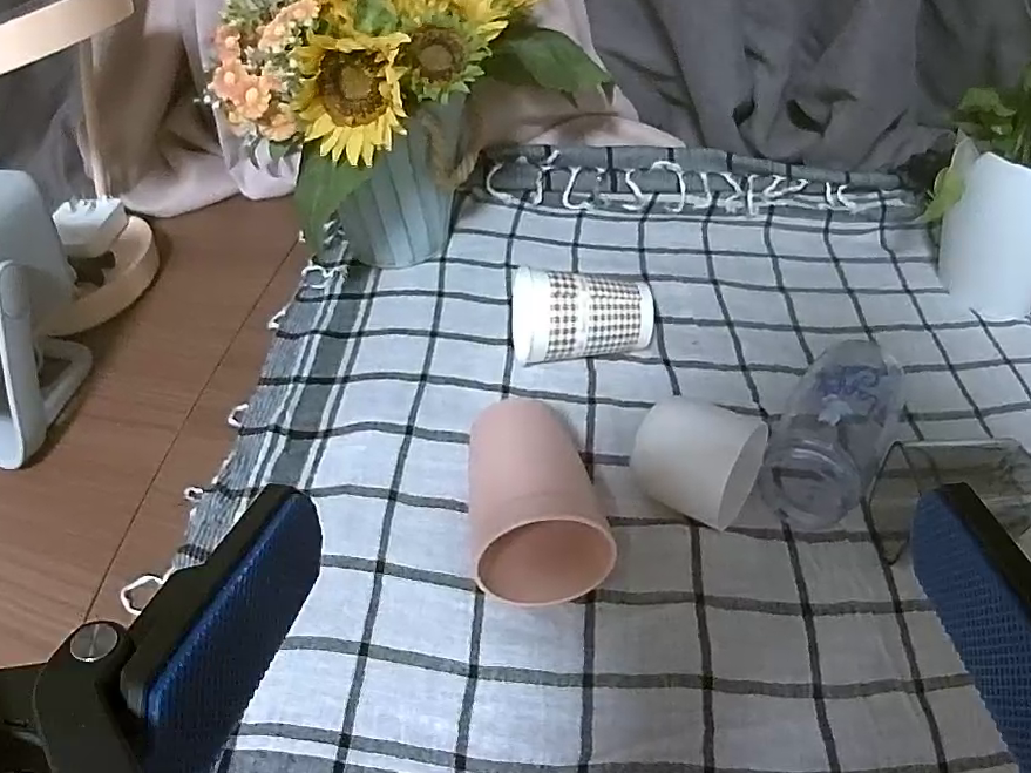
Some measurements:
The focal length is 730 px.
Is the part of the checked cloth located at (x=684, y=639) lost if only the left half of the frame is kept?
yes
If the arm slides the wooden lamp to the right in the image, does that move it toward or away from the pink cup located at (x=537, y=504)?
toward
To shrink the gap between the wooden lamp and the dotted paper cup located at (x=584, y=313), which way in the picture should the wooden lamp be slid, right or left?
right
Would the white cup located at (x=701, y=458) have to move rightward in the picture to reach its centre?
no
If the pink cup located at (x=537, y=504) and the white cup located at (x=701, y=458) swapped places, on which side of the white cup located at (x=701, y=458) would the pink cup located at (x=537, y=504) then be in the image, right or left?
right
